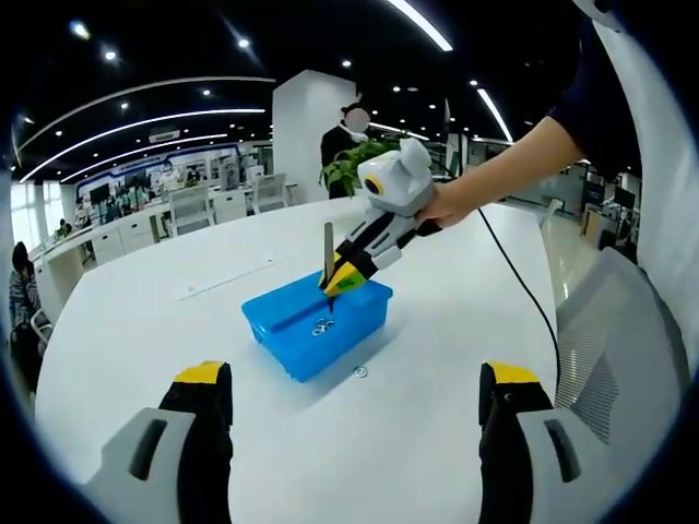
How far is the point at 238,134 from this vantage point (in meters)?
4.60

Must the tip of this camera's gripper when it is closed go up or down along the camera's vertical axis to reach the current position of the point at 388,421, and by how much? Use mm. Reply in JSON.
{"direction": "down", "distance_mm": 92}

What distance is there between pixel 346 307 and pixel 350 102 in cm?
392.6

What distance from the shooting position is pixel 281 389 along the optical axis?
0.698 feet

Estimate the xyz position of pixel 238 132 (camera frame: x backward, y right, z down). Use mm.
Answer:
(-4531, -2868, -3229)

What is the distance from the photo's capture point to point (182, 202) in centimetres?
180.7

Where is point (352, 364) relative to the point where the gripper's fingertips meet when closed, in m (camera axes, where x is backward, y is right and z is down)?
(-0.136, -0.006, 0.060)

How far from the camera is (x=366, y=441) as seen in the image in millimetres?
160

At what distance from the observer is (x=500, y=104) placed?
10.061ft

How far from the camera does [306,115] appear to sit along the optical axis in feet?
9.03

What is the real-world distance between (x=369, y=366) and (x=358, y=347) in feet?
0.11

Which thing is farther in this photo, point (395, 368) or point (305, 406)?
point (395, 368)

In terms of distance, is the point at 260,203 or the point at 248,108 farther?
the point at 248,108

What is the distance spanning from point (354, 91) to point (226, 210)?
112.89 inches

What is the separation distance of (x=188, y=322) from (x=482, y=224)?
1.04 metres

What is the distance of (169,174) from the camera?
11.838ft

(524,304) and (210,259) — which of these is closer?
(524,304)

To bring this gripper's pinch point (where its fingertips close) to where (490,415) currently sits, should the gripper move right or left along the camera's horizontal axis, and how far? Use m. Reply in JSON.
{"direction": "right", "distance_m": 0.051}

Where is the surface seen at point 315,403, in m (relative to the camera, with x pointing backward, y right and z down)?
(-0.199, -0.040, 0.142)

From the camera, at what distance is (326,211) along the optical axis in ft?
3.48

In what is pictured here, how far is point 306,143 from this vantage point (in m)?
2.91

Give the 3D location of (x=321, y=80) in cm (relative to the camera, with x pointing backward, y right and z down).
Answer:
(-266.7, -49.6, -277.2)

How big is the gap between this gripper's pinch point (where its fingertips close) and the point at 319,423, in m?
0.12

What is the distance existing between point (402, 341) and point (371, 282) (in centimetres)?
9.3

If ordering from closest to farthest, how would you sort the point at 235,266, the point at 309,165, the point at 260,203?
the point at 235,266 → the point at 260,203 → the point at 309,165

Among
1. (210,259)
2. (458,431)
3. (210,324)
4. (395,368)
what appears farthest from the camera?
(210,259)

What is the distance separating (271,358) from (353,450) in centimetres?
15.1
